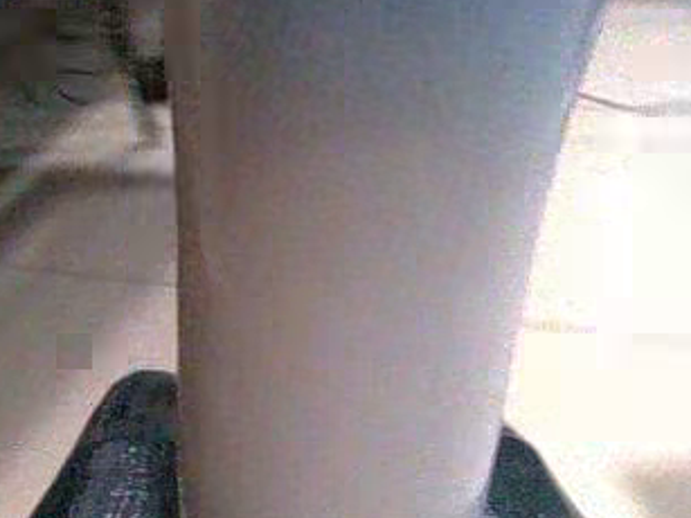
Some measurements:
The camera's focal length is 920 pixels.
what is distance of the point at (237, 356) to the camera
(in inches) 2.2 inches.
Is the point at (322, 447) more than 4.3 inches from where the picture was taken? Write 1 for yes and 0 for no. 0
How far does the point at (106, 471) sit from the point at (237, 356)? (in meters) 0.018 meters.
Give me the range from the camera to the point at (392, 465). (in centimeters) 5.6 centimeters.
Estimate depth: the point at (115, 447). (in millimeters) 68 millimeters.
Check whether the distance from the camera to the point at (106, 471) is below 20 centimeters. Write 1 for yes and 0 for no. 1
